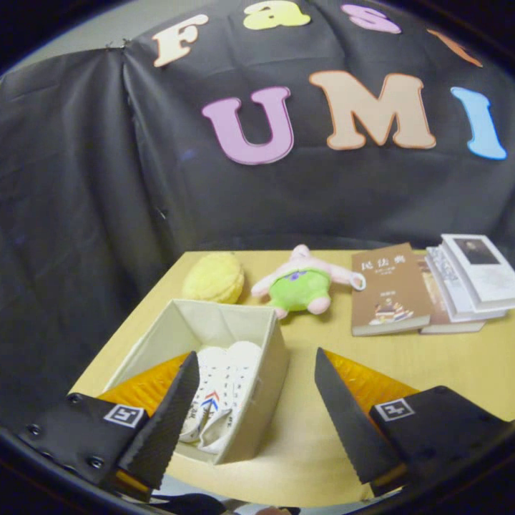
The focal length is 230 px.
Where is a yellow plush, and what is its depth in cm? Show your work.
Location: (214, 278)
Opposite edges: (186, 273), (245, 280)
Apparent size = √((245 − 186)² + (280 − 273)²) = 59 px
True size ≈ 16.1 cm
Depth = focal length × true size / apparent size = 230 × 16.1 / 59 = 62.8 cm
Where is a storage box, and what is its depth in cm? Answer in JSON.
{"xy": [267, 357], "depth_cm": 29.6}
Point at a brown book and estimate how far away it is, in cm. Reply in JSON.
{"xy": [390, 290], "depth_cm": 45.6}
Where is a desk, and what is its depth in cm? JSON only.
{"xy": [439, 365], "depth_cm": 31.4}
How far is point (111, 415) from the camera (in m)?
0.059
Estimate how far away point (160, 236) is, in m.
1.006
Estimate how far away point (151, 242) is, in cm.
95.2
